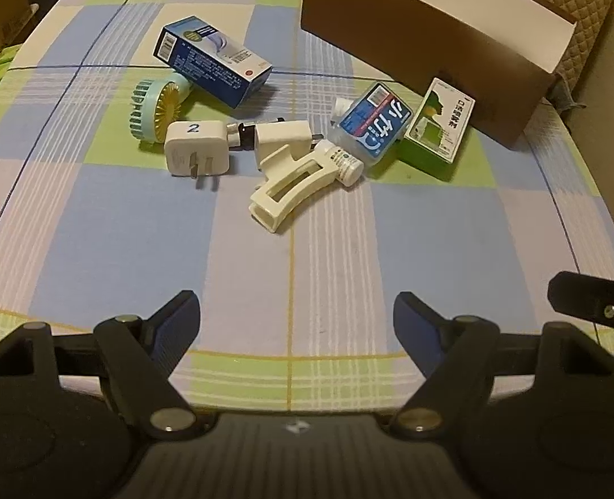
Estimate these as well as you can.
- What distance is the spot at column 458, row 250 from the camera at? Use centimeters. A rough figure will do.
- Its depth is about 38 cm.
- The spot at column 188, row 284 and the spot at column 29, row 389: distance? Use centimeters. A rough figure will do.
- Approximately 27 cm.
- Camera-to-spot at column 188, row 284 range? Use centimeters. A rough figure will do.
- 33 cm.
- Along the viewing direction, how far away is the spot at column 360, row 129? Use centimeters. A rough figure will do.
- 39 cm from the camera.
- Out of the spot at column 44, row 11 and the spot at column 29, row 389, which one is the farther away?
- The spot at column 44, row 11 is the farther one.
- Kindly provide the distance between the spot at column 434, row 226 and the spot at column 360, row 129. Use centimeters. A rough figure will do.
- My estimate is 12 cm.
